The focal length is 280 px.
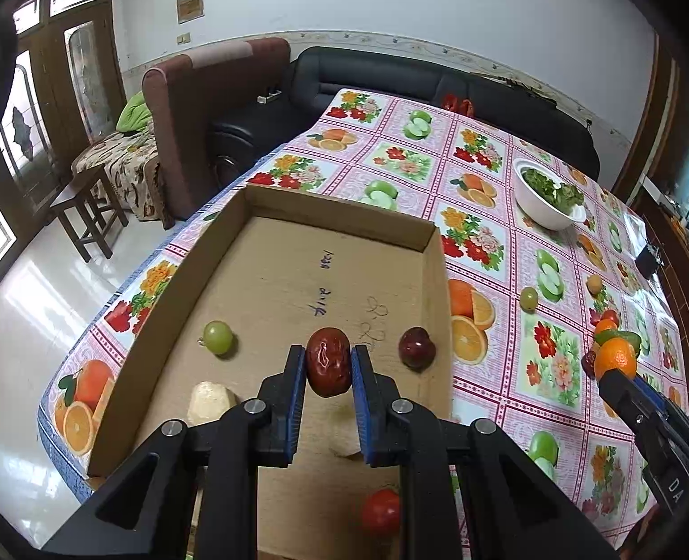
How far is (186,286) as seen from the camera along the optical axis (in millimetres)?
199

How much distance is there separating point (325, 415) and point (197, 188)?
1413 millimetres

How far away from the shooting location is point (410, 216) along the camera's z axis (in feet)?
0.848

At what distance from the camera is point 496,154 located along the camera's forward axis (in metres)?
0.423

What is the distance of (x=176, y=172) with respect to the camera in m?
1.098

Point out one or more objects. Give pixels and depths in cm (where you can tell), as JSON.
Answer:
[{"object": "red date", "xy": [328, 367], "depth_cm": 10.9}, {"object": "dark red fruit", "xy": [416, 348], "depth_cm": 18.8}, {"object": "green grape", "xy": [218, 337], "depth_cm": 17.6}, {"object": "red tomato", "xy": [380, 510], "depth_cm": 11.3}, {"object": "pale fruit chunk", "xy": [209, 401], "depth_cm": 13.9}, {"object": "mandarin", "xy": [615, 358]}]

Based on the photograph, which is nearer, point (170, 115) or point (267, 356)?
point (267, 356)

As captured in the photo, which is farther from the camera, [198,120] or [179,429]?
[198,120]

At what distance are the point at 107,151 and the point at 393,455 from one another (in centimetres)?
237.5

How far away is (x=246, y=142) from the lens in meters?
1.071

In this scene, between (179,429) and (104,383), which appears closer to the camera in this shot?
(179,429)

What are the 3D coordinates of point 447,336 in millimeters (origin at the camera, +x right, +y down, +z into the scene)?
(74, 40, 184)

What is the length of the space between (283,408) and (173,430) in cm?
3.5

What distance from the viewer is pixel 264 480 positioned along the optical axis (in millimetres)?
135

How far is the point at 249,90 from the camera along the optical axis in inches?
46.40

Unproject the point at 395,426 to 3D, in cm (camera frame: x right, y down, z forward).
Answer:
(1.6, 4.3, 7.2)

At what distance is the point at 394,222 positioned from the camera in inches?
10.37

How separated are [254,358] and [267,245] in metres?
0.117
